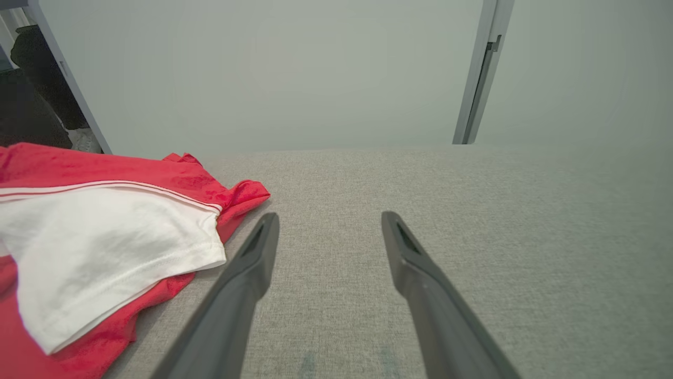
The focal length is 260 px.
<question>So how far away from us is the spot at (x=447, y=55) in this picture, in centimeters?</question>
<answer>58.1cm</answer>
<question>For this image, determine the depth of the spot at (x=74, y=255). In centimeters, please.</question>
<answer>15.2cm</answer>
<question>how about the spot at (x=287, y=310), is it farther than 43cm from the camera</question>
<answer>nope</answer>
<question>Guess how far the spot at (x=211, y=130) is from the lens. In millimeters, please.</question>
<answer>683mm</answer>
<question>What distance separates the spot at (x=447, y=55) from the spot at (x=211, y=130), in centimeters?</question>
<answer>61.7cm</answer>
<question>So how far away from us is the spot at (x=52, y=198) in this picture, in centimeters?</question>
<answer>16.3cm</answer>
